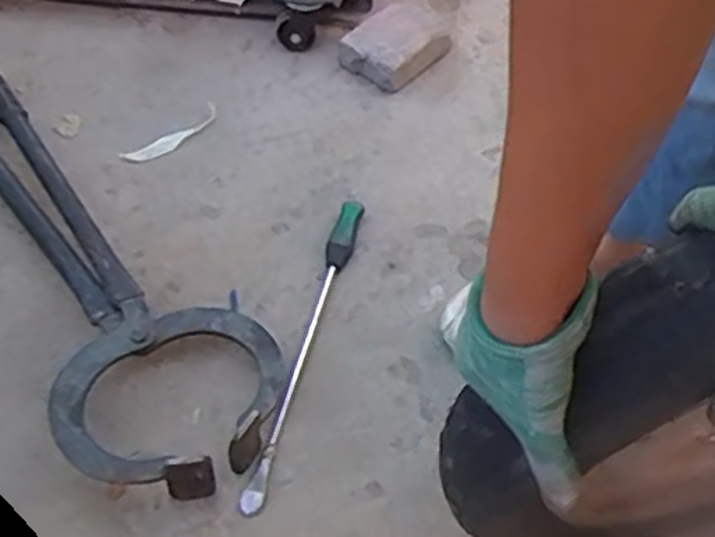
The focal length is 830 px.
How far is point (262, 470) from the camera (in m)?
0.873
